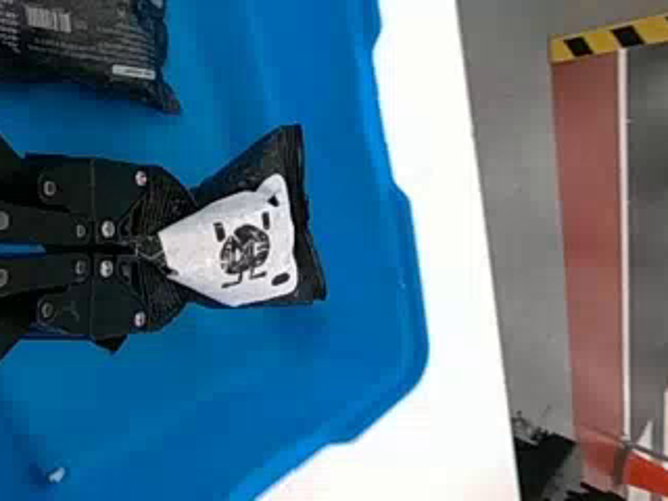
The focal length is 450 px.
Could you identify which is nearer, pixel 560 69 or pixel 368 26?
pixel 368 26

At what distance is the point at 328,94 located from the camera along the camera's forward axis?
0.813 ft

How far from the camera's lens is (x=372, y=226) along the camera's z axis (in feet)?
0.855

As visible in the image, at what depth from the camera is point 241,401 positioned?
26.2 cm

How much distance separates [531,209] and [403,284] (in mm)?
2012

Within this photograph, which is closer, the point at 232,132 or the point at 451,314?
the point at 232,132

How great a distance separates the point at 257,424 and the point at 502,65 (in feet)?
6.205

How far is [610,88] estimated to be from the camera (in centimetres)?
254.5

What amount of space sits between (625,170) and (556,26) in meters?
1.347

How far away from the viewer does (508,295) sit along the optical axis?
2.005 metres

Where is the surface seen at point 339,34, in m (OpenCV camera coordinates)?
(0.003, -0.111, 0.231)

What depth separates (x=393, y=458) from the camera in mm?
395

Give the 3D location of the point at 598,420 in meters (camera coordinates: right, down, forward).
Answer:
(1.760, 1.137, 2.971)

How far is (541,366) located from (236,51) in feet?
8.037

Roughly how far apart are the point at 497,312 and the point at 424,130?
69.12 inches

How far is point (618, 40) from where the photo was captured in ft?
5.950

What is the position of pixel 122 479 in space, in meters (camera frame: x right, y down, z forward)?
(-0.104, 0.112, 0.221)

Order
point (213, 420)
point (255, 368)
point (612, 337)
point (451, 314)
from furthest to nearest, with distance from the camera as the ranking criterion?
point (612, 337)
point (451, 314)
point (255, 368)
point (213, 420)

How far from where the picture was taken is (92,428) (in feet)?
0.763

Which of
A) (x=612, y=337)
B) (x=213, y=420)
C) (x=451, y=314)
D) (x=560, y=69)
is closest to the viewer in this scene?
(x=213, y=420)

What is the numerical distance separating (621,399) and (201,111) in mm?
3889

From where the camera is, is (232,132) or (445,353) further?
(445,353)

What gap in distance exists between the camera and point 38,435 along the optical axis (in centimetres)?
21.7
